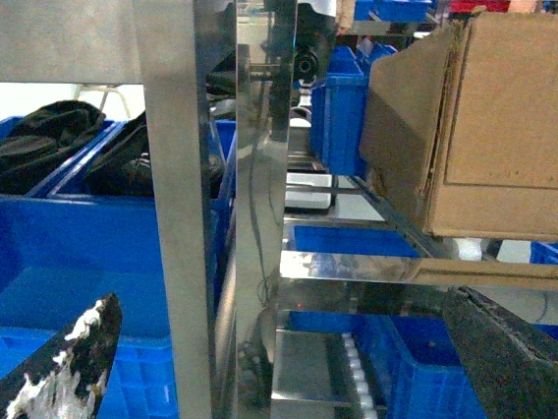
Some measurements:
the box at [489, 137] left/right of gripper = Right
claw tip to the shelf post at [166, 117] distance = 21 cm
